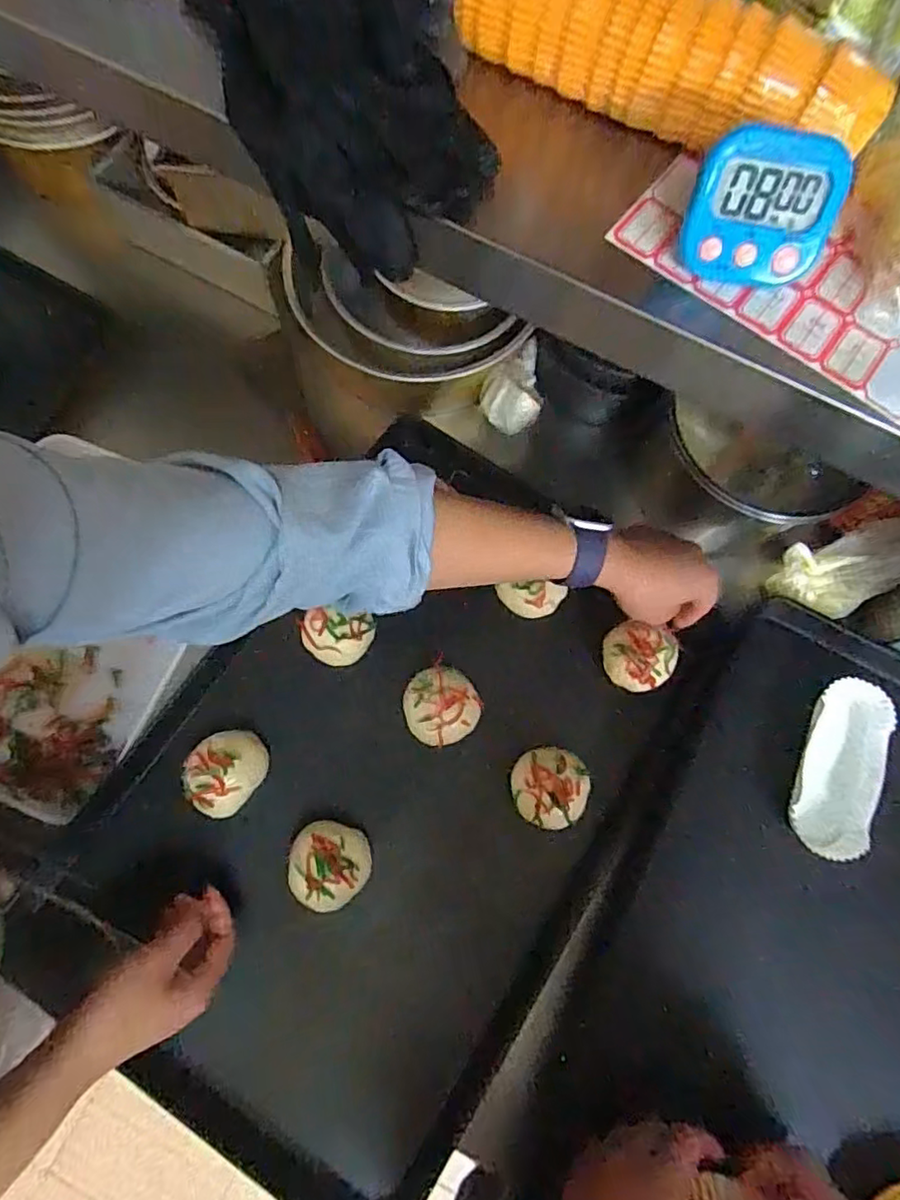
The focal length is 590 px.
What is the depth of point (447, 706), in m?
0.524
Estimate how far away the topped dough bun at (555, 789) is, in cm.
52.1
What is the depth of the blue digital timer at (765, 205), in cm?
28.8
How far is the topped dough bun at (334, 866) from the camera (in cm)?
49.1
